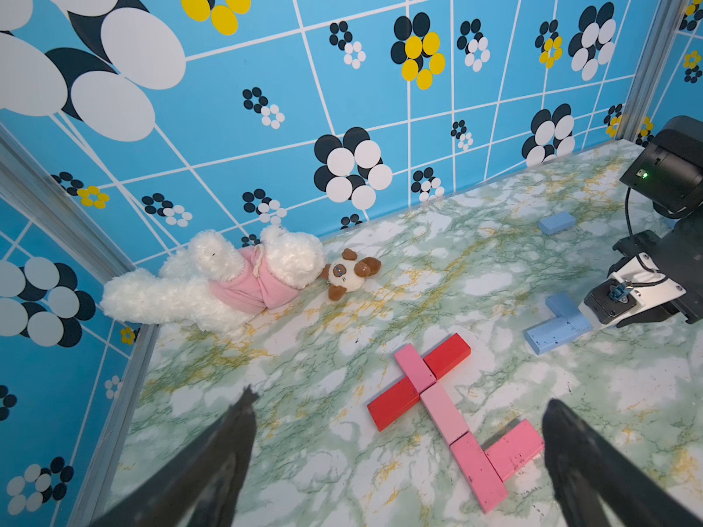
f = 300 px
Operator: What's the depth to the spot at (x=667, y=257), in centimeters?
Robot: 26.8 cm
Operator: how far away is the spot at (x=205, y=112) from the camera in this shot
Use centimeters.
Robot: 50.1 cm
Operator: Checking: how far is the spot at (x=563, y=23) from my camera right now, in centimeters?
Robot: 51.8 cm
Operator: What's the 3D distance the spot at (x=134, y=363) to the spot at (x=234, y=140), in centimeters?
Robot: 38.0 cm
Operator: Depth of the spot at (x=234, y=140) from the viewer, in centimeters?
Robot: 53.6 cm
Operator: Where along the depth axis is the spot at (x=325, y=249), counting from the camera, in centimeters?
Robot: 63.2 cm
